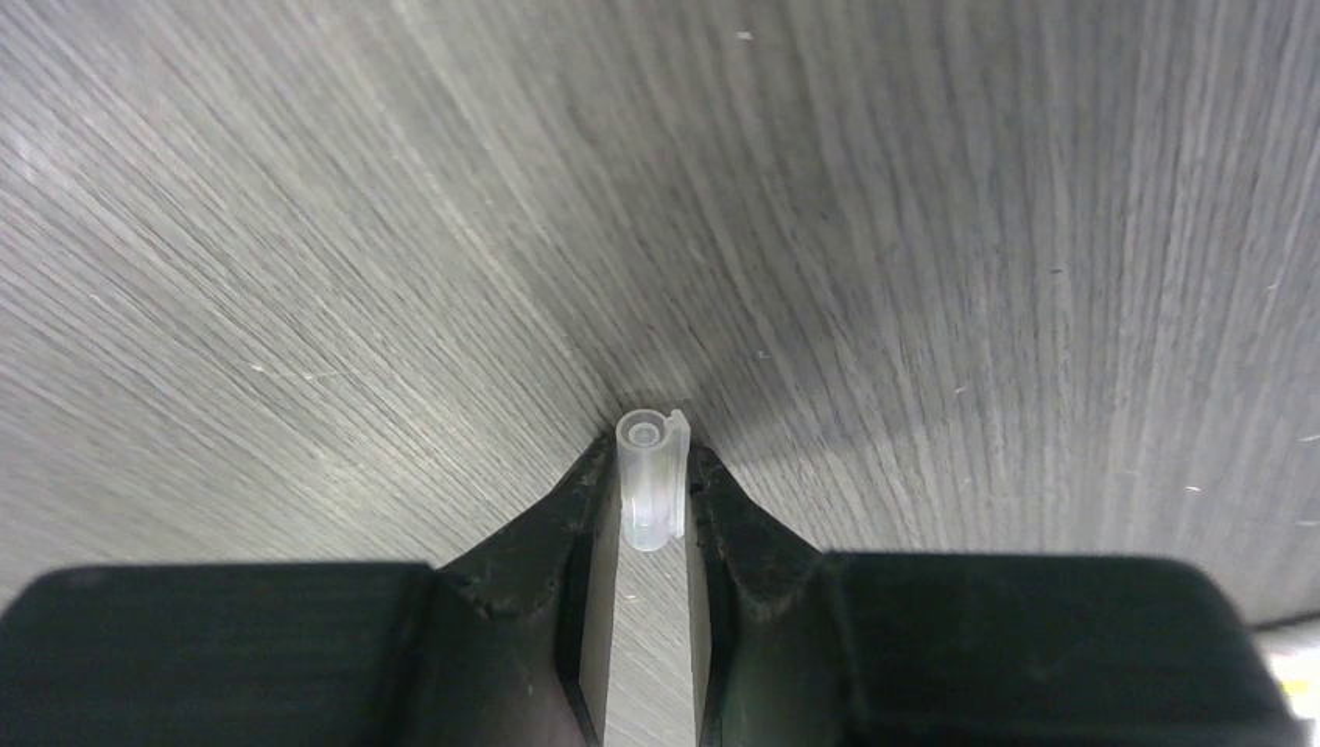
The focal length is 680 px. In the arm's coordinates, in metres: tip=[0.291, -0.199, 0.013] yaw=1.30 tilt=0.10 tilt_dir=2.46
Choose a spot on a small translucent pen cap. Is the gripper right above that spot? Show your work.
Small translucent pen cap: pixel (652, 434)
Where the gripper would land: (648, 458)
Gap right in the image ≈ 0.000 m
Gap up in the image ≈ 0.014 m
Image right, in the arm's axes = (cos(yaw), sin(yaw)) = (cos(1.30), sin(1.30)) = (0.267, 0.964)
Image up, in the arm's axes = (-sin(yaw), cos(yaw)) = (-0.964, 0.267)
Move = gap right × image right + gap up × image up = 0.000 × (0.267, 0.964) + 0.014 × (-0.964, 0.267) = (-0.013, 0.004) m
New position = tip + move = (0.291, -0.199) + (-0.013, 0.004) = (0.278, -0.195) m
Distance to move = √((-0.013)² + 0.004²) = 0.014 m
Lined up (within 0.02 m)? 0.014 < 0.02, so yes
